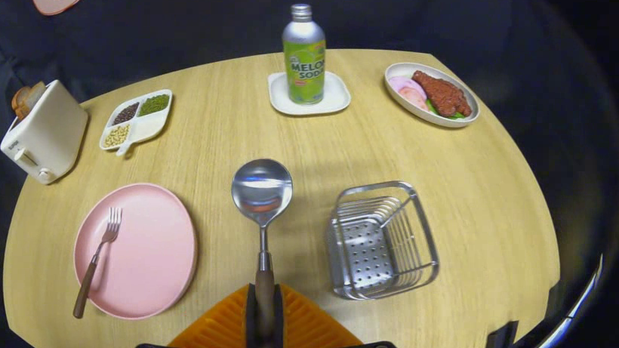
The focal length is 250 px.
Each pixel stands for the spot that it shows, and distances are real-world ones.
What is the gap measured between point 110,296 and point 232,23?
2.386ft

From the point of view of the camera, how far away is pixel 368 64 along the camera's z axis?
52.5 centimetres

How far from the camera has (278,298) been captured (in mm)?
114

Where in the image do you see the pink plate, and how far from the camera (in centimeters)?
(153, 260), 24.1 centimeters

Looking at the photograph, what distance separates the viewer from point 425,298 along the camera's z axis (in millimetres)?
223

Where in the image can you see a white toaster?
[45, 130]

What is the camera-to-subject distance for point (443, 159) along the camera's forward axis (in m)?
0.35

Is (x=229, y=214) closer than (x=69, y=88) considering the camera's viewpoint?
Yes

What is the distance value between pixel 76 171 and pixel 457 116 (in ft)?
2.48

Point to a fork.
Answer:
(97, 260)

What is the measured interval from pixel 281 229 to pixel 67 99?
0.58m

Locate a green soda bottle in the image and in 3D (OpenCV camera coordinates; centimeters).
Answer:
(304, 56), at (0.0, -19.1, 31.8)

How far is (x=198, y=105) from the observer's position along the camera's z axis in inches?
17.23

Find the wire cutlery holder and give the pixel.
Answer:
(382, 240)

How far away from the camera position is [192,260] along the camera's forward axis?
0.750ft

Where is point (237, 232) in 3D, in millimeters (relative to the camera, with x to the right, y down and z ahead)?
(-84, 80, 276)

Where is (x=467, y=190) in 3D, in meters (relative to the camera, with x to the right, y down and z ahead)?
(0.238, 0.023, 0.314)

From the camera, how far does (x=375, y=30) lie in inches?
23.26

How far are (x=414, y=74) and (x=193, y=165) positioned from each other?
0.47 metres

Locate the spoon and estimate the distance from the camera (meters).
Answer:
(263, 196), 0.166 meters

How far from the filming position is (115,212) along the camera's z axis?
0.898ft

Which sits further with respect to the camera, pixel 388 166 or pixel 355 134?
pixel 355 134

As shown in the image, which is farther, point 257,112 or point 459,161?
point 257,112
